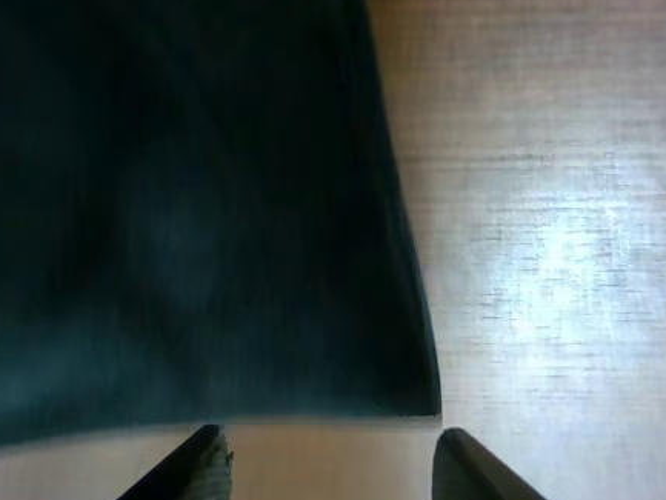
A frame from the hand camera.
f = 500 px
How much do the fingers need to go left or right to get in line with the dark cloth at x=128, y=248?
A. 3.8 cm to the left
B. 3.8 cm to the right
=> A.
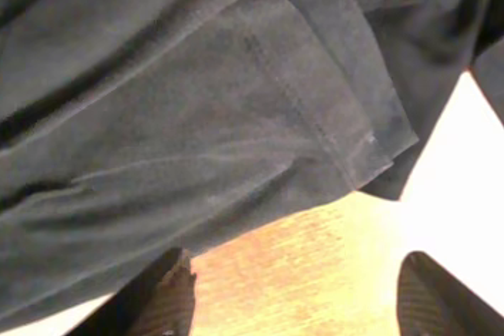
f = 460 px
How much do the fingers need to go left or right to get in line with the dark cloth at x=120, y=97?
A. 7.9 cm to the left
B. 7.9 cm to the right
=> A.
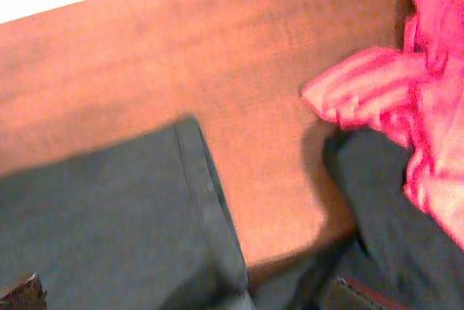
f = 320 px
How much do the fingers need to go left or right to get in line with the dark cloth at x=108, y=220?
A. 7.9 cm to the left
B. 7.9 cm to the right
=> A.
